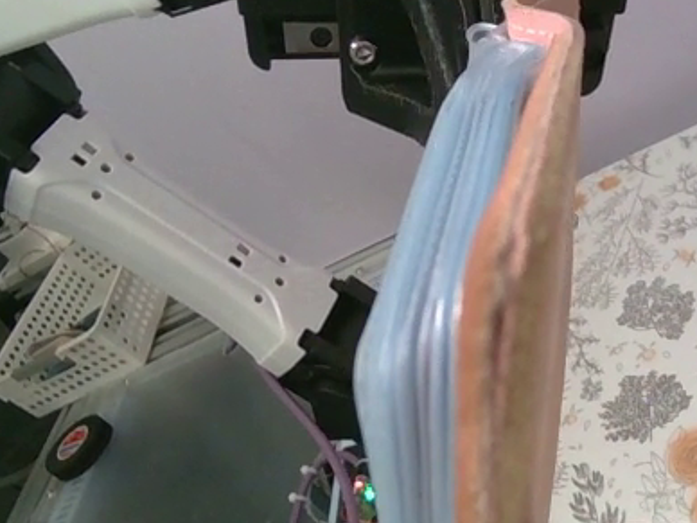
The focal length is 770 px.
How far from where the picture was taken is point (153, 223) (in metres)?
0.481

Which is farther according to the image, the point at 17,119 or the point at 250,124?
the point at 250,124

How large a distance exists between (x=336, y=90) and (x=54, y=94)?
32.7cm

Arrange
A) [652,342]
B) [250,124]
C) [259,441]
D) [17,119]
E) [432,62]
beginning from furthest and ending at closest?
[250,124]
[259,441]
[652,342]
[17,119]
[432,62]

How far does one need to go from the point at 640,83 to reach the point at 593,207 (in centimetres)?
13.1

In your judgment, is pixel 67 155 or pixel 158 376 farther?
pixel 158 376

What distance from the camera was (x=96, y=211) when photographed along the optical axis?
47.2 cm

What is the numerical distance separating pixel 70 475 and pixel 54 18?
0.637m

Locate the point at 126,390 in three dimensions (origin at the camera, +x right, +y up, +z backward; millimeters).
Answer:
(-261, -157, -966)

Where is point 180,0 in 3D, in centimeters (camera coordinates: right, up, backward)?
(-6.4, 10.1, -32.2)

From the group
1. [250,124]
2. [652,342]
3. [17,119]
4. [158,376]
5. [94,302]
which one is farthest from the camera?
[94,302]

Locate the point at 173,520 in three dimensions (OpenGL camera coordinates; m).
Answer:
(-0.156, -0.235, -0.715)

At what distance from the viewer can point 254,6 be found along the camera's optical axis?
0.677 feet

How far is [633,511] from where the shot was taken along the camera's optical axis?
44.3 centimetres

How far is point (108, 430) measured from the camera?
903 millimetres

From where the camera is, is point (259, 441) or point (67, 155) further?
point (259, 441)

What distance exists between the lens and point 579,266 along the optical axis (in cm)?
63.9

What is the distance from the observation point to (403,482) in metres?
0.052

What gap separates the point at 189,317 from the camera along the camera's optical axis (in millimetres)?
1011

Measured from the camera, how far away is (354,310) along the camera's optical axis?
0.513 m

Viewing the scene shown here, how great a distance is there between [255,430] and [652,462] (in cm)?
39.6

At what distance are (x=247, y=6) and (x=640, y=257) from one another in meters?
0.476

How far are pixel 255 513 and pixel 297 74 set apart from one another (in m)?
0.397
